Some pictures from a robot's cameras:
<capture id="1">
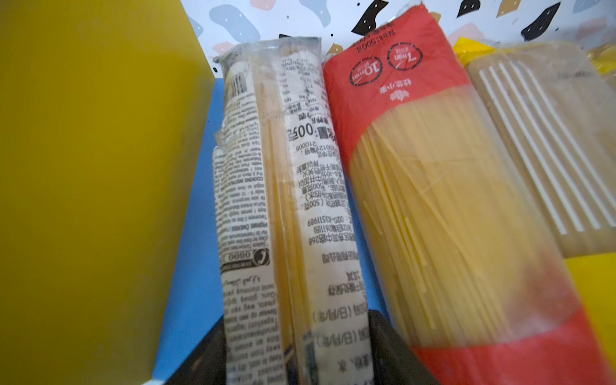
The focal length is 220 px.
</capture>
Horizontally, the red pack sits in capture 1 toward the right.
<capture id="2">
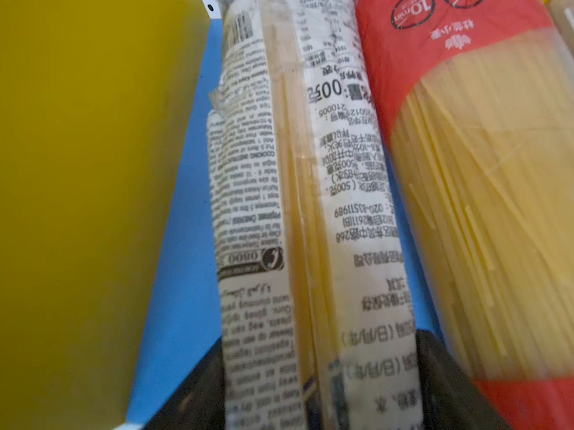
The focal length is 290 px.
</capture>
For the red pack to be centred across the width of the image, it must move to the left.
